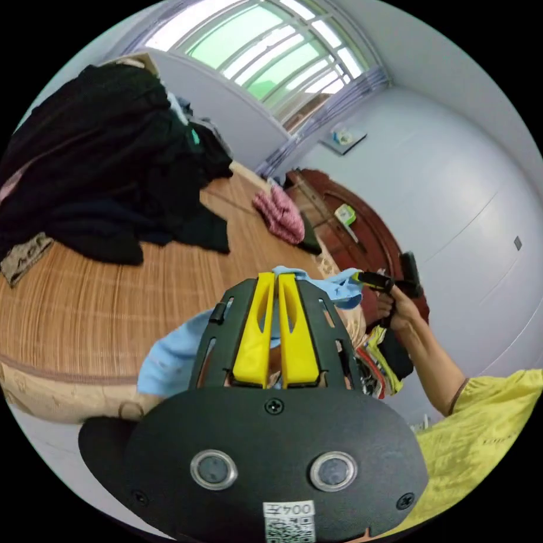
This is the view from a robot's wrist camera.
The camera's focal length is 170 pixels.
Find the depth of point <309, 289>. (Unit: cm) Roughly 10.4 centimeters from the viewpoint.
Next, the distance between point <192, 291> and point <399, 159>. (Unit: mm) I get 2102 millimeters.
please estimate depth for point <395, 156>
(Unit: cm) It's about 120.2 centimeters away.
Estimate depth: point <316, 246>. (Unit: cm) Close to 118.3 centimeters.
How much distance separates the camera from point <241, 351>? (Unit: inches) It's about 2.7 inches away.
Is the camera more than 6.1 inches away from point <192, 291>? yes
